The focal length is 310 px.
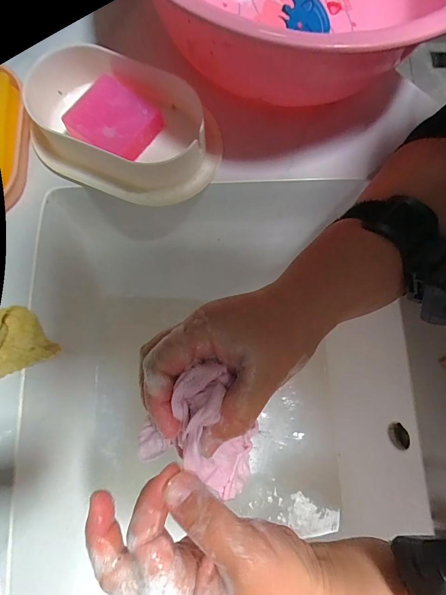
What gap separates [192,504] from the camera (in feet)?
0.537

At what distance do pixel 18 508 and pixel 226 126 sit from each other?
0.409m

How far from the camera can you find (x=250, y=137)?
0.347 meters

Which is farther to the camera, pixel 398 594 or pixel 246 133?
pixel 246 133

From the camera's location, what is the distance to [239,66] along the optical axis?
244mm

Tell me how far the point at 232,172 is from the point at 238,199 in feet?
0.096

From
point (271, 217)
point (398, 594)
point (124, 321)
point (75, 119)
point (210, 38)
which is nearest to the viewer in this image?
point (398, 594)

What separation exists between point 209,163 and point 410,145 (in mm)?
165

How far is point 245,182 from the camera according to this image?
28.9 cm

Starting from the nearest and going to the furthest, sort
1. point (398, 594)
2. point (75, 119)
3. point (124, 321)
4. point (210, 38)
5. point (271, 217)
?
point (398, 594)
point (210, 38)
point (75, 119)
point (271, 217)
point (124, 321)

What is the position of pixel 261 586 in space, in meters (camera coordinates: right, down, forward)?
(0.019, 0.141, 0.150)

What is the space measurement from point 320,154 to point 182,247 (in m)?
0.169

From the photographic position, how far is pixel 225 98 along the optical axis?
0.985 ft

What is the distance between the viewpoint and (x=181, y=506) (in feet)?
0.538

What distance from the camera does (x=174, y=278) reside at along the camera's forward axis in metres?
0.367

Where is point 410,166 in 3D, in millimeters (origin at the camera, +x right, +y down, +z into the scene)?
(135, -94, 221)

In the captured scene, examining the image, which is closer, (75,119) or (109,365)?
(75,119)

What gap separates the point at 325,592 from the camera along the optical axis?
0.546 ft

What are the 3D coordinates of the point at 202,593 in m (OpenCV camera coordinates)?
(-0.010, 0.149, 0.154)

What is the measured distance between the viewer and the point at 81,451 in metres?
0.321

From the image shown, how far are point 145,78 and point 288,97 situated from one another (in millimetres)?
129
